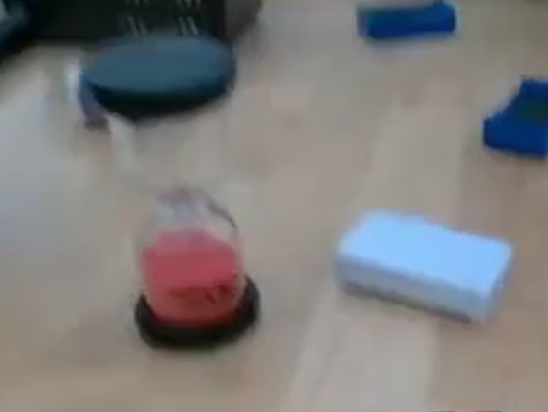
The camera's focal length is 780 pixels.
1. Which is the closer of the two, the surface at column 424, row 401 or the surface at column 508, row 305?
The surface at column 424, row 401.
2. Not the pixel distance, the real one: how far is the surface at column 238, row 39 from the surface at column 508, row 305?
About 324 millimetres.
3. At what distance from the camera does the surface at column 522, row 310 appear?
About 280 millimetres.
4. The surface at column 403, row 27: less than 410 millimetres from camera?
No.
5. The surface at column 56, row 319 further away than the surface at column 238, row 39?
No.
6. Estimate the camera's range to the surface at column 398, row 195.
About 359 millimetres.
